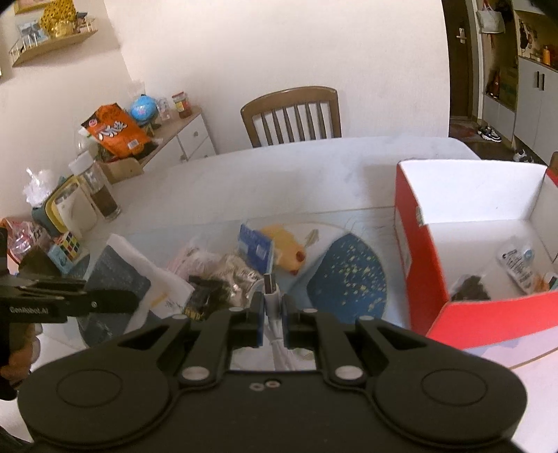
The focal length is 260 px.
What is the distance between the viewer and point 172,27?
875 millimetres

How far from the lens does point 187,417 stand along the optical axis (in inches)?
1.63

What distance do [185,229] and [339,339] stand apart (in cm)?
45.9

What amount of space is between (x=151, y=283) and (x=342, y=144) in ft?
1.795

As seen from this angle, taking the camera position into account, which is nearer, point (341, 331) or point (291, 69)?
point (341, 331)

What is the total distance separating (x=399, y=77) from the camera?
3.085 ft

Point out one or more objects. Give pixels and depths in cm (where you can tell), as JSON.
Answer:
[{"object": "jar", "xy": [181, 103], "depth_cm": 111.1}, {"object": "white sideboard", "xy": [181, 139], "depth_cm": 103.6}, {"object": "small globe", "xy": [142, 108], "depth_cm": 107.9}, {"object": "wooden chair", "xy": [291, 97], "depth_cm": 105.5}, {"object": "wall shelf", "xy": [48, 45]}, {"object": "orange snack bag", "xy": [114, 131], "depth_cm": 71.4}]

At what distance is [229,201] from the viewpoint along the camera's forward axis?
51.7 cm

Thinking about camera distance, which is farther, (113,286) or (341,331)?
(113,286)

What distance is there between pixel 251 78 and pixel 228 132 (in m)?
0.330

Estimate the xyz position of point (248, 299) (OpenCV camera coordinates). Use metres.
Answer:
(-0.031, 0.075, 0.316)

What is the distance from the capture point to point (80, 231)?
576 mm

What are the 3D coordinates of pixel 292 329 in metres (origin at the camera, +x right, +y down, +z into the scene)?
(0.007, 0.034, 0.094)

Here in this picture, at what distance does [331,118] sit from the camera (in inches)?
43.47

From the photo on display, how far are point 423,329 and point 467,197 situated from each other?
0.223 meters

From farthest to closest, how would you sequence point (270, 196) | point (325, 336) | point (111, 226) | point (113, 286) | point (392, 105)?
point (392, 105) → point (111, 226) → point (270, 196) → point (113, 286) → point (325, 336)

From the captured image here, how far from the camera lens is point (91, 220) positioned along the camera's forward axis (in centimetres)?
61.3

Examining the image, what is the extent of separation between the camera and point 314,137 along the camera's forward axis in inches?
47.28
